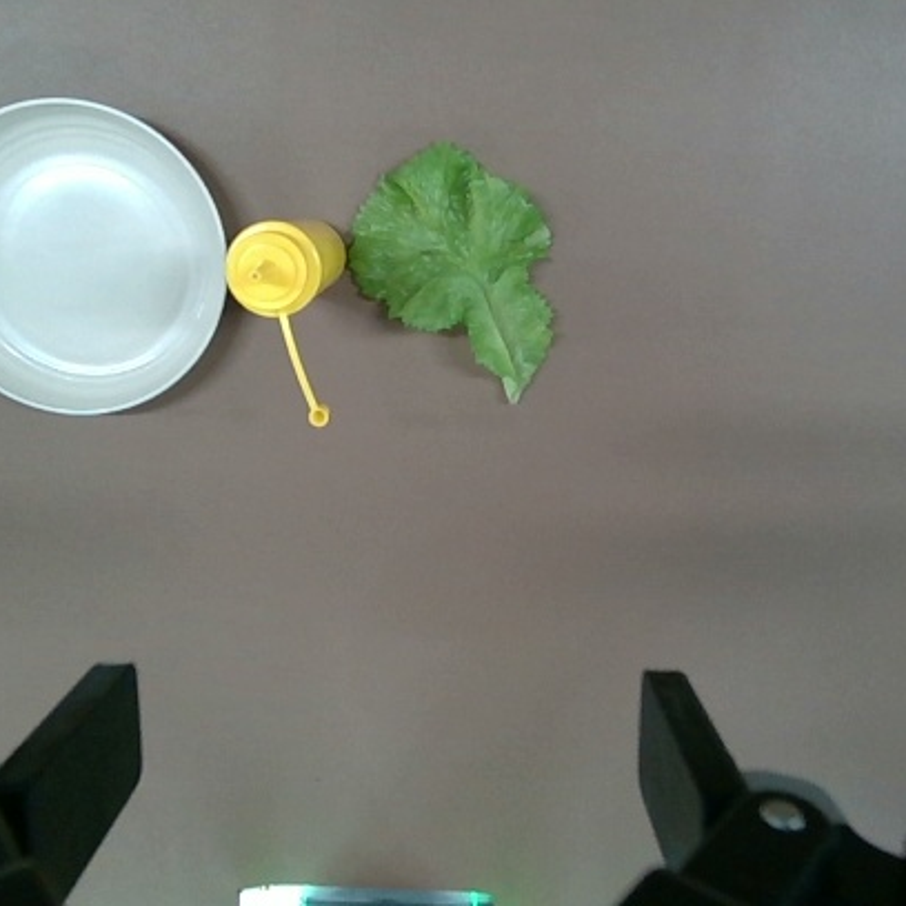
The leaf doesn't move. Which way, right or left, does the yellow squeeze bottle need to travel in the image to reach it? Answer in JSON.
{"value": "right"}
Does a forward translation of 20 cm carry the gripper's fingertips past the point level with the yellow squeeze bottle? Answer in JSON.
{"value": false}
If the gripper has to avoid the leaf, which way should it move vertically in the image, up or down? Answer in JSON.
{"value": "down"}
